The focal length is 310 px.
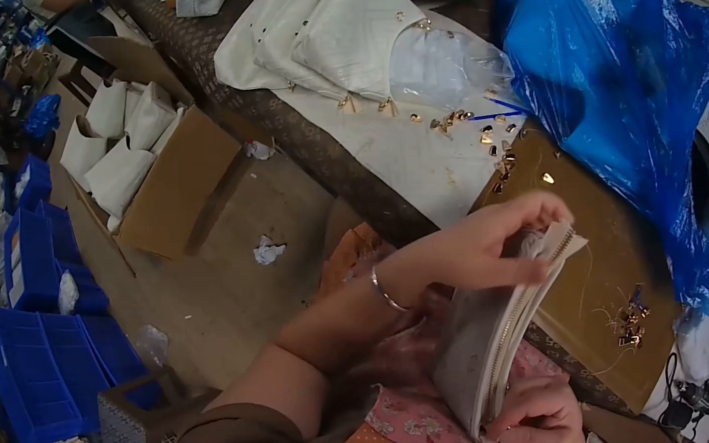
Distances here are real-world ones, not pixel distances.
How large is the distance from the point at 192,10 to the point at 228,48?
272 mm

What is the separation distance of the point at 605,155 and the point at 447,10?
1.342ft

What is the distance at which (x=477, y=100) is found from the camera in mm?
424

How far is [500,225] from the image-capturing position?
22.1cm

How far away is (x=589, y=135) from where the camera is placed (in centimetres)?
33.3

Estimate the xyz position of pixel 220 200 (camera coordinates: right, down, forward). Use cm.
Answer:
(-59.6, -9.1, 127.7)

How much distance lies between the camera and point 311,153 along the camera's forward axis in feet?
1.54

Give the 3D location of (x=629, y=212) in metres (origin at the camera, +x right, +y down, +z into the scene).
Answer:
(0.440, -0.010, 0.346)

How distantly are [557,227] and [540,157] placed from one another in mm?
268

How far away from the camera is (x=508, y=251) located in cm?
22.6

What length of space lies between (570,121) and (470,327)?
1.047 feet

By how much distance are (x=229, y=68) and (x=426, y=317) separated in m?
0.52

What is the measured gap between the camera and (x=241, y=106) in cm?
54.1

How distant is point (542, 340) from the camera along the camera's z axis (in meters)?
0.35

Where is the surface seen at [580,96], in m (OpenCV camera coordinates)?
(0.328, -0.178, 0.331)

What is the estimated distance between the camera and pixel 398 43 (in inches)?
16.87

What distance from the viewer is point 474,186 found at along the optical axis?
1.304 feet

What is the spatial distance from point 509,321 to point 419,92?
0.34 meters
